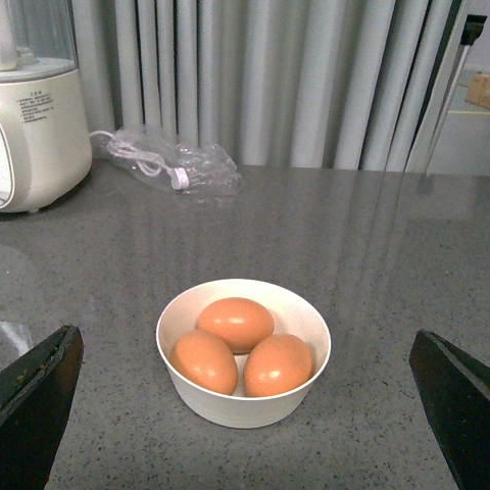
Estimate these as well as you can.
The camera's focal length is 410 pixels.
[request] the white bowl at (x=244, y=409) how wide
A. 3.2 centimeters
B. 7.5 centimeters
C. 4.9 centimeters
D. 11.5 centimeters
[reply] D.
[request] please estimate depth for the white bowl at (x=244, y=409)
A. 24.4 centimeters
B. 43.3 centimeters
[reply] A.
